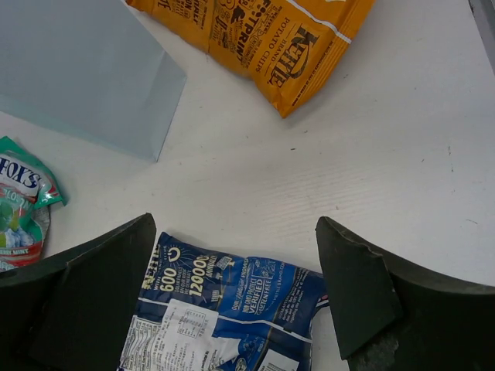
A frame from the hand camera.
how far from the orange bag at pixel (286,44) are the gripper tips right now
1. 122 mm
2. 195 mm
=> 2. 195 mm
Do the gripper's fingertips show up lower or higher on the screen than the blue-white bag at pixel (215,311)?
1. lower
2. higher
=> 2. higher
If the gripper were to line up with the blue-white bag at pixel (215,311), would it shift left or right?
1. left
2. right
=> 1. left
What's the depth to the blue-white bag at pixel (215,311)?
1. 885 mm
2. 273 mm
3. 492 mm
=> 2. 273 mm
